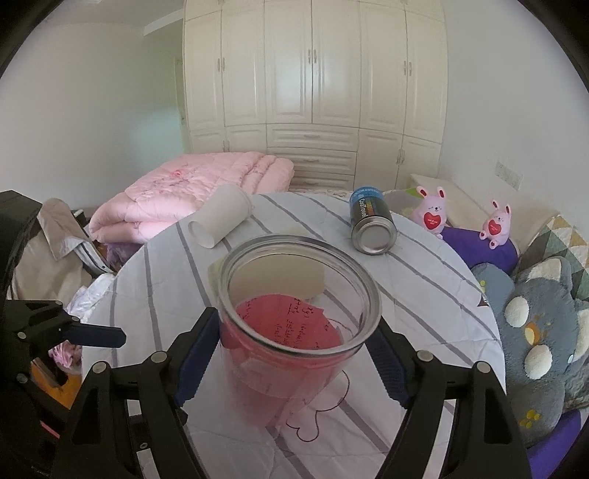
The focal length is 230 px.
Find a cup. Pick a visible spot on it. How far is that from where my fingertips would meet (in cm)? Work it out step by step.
Where the fingertips would meet: pixel (291, 315), depth ≈ 12.9 cm
Cup: pixel (228, 206), depth ≈ 32.4 cm
Ahead = object depth - fingertip depth = 32.4 - 12.9 = 19.5 cm
Right of the fingertips ≈ -9.3 cm
Down from the fingertips ≈ -10.4 cm
Straight-line distance = √(ahead² + right² + down²) = √(19.5² + (-9.3)² + (-10.4)²) = 24.0 cm
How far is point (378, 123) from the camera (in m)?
1.561
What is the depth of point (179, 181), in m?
1.052
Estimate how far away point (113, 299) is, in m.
0.231
